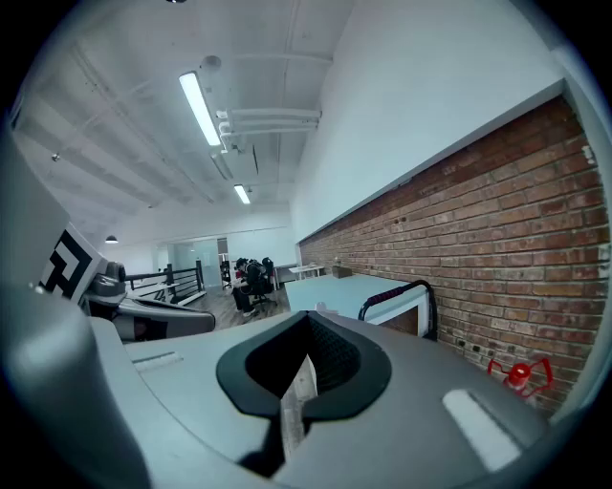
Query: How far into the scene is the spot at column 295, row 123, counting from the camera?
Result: approx. 62.0 inches
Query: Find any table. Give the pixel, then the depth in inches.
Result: column 354, row 287, 41.3 inches
